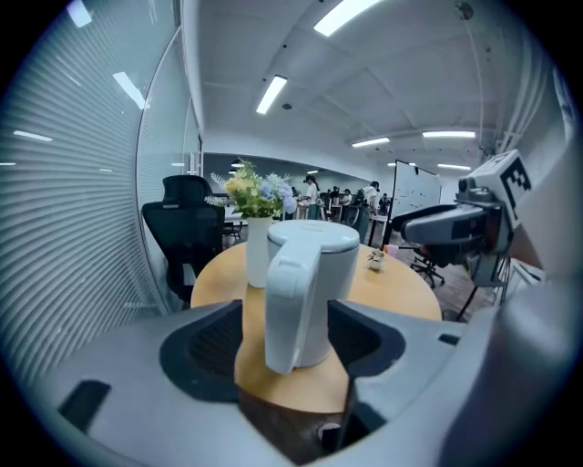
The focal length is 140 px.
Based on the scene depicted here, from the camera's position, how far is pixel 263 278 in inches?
16.98

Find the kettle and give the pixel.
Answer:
(308, 293)

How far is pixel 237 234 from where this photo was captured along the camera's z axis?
2244 millimetres

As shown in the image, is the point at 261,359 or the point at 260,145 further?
the point at 260,145

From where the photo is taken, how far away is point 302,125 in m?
3.345

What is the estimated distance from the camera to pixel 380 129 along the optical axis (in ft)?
10.460

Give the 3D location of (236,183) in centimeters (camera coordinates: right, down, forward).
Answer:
(-13.1, -12.0, 30.9)

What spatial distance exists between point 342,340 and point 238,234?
7.774 ft

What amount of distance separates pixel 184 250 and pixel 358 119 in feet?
15.897

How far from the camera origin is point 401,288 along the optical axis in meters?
0.429

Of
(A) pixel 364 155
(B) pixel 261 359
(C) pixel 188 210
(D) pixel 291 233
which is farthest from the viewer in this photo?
(A) pixel 364 155

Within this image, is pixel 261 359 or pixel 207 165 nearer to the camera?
pixel 261 359

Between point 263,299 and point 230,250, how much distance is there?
417mm

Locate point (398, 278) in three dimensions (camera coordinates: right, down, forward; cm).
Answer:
(47.1, 19.8, 49.3)

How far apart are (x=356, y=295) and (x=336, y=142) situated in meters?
4.956

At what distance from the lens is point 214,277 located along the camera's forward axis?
46.0cm

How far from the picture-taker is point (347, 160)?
436.5 cm

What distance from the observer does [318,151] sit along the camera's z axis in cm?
385.3
